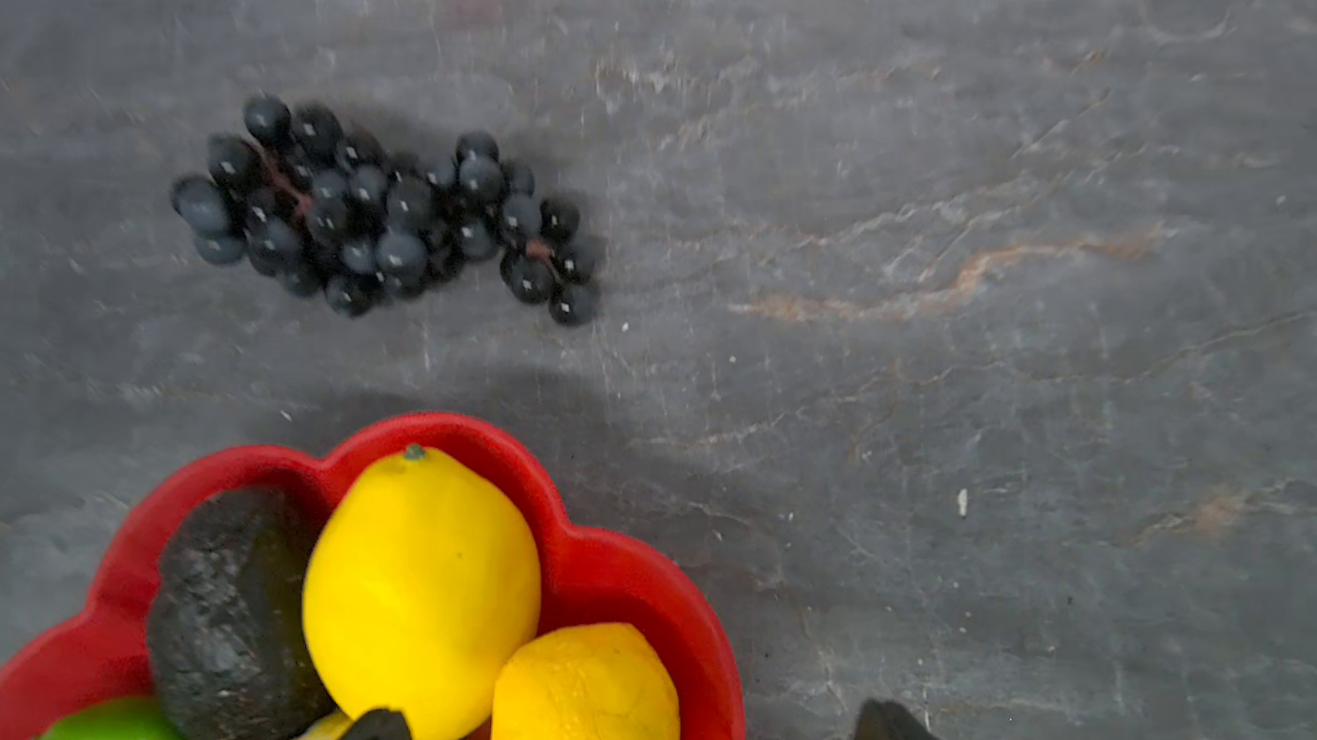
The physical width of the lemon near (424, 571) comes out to 0.06 m.
